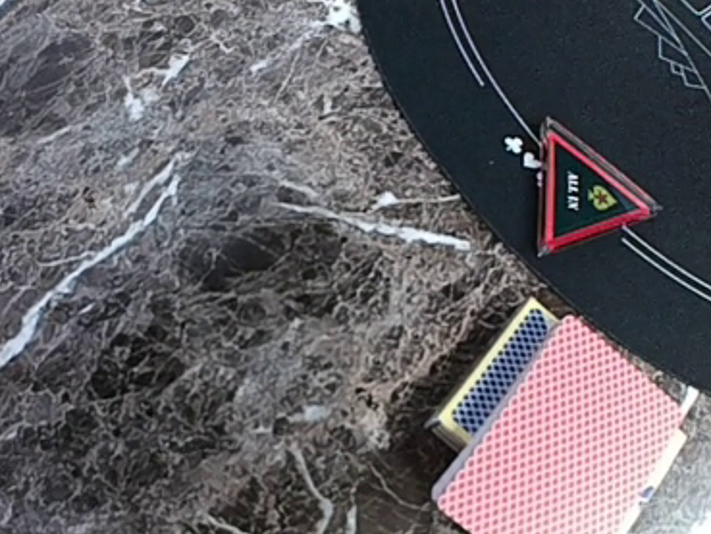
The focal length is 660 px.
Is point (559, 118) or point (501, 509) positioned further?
point (559, 118)

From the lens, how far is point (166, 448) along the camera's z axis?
24.7 centimetres

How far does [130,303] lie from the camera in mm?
266

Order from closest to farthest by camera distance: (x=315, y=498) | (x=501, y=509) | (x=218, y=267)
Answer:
(x=501, y=509) < (x=315, y=498) < (x=218, y=267)

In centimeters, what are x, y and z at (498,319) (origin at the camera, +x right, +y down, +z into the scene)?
(6.1, 2.1, 27.8)

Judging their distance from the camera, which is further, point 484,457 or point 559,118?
point 559,118

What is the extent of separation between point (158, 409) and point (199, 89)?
0.15 meters

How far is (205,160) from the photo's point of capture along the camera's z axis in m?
0.29

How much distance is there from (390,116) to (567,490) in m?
0.18

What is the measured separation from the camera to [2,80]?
0.30 metres

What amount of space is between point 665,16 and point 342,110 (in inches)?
8.51

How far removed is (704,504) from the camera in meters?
0.26

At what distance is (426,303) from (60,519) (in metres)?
0.18

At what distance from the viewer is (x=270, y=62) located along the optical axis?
1.033 ft

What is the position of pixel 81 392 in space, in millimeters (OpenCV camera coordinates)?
(-112, 50, 251)

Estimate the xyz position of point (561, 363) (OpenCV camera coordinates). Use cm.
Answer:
(7.7, 3.4, 23.7)

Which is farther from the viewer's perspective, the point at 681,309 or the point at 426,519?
the point at 681,309

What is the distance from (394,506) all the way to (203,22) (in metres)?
0.25

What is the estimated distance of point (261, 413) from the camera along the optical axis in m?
0.26

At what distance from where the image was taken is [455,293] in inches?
11.03

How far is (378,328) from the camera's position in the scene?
27.2 centimetres

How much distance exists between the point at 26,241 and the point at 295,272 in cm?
12.3

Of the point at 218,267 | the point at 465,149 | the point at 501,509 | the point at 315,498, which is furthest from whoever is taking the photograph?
the point at 465,149
